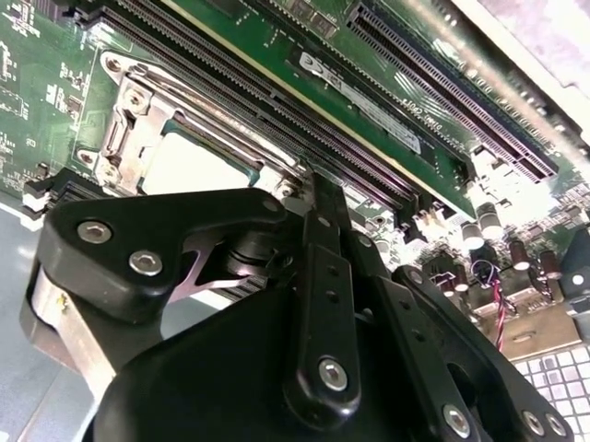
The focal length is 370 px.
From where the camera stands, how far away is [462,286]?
6.89 inches

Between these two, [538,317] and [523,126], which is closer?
[523,126]

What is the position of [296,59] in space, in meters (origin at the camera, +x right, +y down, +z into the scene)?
(0.001, -0.045, 0.102)

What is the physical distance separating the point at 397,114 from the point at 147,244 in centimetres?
9.0

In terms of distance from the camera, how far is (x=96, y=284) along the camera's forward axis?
0.224 ft

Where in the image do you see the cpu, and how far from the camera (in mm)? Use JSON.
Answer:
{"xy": [189, 165], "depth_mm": 153}

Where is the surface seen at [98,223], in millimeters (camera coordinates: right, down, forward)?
(-41, 1, 76)

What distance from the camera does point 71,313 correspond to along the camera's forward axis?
7.0 centimetres

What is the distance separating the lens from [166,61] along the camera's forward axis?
12.6 centimetres

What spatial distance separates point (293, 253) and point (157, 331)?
0.148ft

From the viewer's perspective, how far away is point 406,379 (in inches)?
2.77

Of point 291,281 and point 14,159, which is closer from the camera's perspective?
point 291,281

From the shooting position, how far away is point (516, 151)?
0.123 m

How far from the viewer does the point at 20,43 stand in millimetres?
134

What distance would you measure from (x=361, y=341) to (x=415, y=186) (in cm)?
8.1

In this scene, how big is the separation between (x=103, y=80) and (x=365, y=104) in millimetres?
101

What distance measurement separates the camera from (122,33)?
12.0cm
